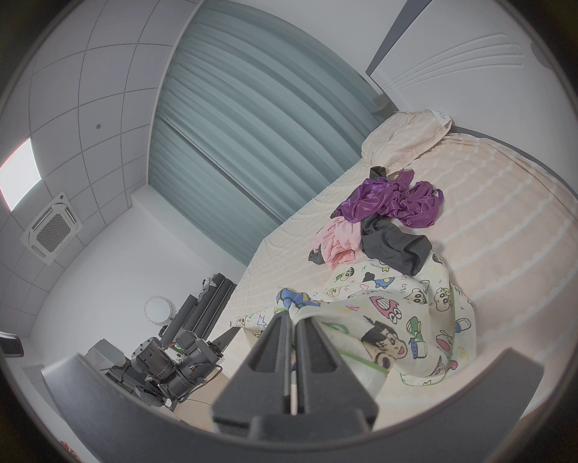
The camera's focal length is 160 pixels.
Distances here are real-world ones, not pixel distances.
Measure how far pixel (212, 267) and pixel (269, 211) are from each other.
1.65 m
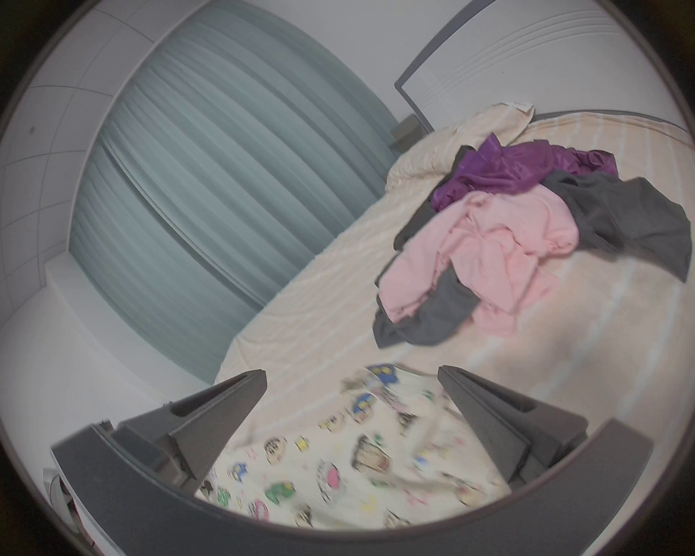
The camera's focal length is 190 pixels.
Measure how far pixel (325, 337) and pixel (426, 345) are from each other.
0.26 m
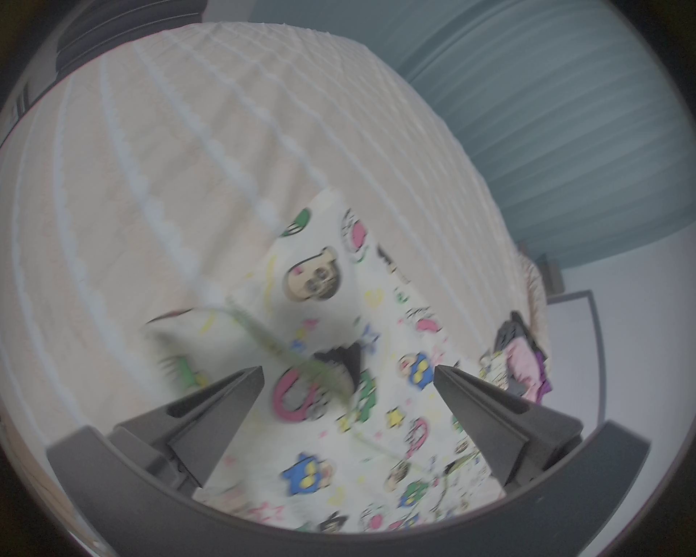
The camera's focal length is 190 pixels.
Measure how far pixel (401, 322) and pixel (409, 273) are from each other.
0.07 m
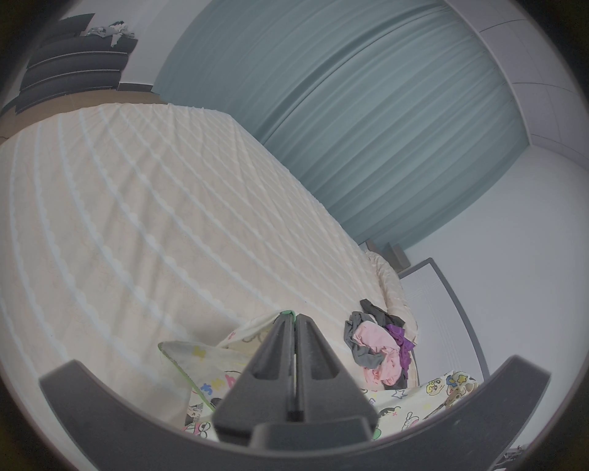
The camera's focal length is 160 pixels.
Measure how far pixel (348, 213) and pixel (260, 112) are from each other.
1.15 m
